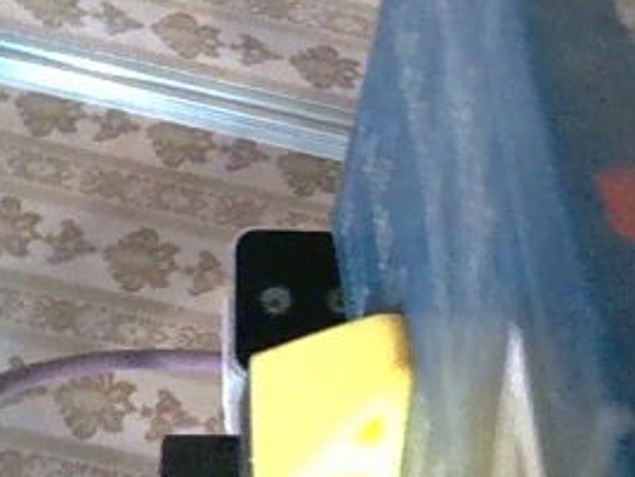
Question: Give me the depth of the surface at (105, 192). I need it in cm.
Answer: 93.0 cm

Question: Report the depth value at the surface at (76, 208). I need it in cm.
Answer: 92.0 cm

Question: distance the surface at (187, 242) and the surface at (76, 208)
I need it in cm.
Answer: 11.2 cm

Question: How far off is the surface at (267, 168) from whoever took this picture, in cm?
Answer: 95.8 cm

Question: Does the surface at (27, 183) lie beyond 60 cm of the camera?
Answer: yes

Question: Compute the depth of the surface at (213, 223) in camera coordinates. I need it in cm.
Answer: 92.7 cm

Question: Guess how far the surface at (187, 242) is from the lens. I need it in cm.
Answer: 91.5 cm

